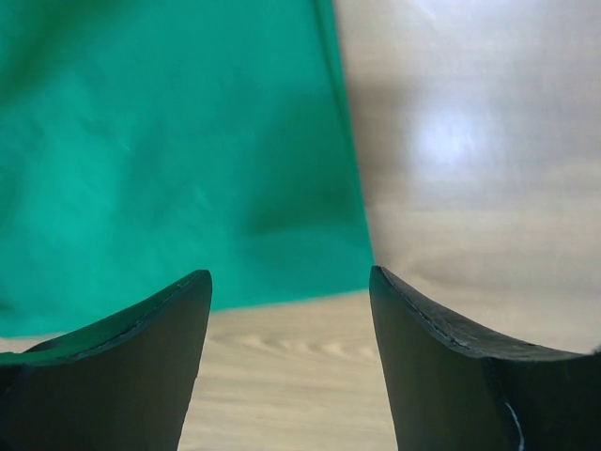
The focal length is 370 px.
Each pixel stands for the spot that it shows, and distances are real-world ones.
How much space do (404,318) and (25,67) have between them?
0.172 meters

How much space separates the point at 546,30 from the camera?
0.130 meters

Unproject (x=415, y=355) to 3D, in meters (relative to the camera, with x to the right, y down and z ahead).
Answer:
(0.028, 0.031, 0.091)

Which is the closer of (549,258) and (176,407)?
(176,407)

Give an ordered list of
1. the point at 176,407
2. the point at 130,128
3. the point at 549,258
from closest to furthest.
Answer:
the point at 176,407, the point at 130,128, the point at 549,258

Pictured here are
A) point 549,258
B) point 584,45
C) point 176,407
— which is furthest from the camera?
point 549,258

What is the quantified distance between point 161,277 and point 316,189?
0.344 ft

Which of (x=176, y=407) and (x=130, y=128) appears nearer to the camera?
(x=176, y=407)

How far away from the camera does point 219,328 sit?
0.764 ft

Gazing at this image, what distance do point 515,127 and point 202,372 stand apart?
0.787ft

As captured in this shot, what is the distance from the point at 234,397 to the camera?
277 mm

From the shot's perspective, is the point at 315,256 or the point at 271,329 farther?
the point at 271,329

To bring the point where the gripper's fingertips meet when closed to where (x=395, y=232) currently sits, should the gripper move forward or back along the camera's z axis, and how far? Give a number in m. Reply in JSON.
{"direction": "forward", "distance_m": 0.033}

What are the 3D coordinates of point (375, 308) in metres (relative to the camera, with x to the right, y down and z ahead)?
(0.028, 0.031, 0.144)

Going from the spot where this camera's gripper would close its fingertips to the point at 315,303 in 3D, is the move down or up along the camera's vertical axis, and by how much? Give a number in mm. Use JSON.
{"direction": "down", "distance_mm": 24}

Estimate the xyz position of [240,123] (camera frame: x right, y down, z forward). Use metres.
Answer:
(-0.026, -0.044, 0.155)

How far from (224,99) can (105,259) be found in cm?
11.9

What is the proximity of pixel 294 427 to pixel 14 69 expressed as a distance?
11.39 inches

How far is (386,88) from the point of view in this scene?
0.476 ft

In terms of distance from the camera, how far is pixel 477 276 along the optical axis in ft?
0.635

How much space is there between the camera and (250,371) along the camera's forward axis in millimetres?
256

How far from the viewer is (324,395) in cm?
26.5

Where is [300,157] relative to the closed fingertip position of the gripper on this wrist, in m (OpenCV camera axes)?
(0.005, -0.050, 0.013)

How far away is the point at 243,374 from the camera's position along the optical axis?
25.9 centimetres

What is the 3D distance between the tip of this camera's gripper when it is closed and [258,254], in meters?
0.049

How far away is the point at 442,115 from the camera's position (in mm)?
149

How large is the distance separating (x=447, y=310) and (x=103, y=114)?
6.05 inches
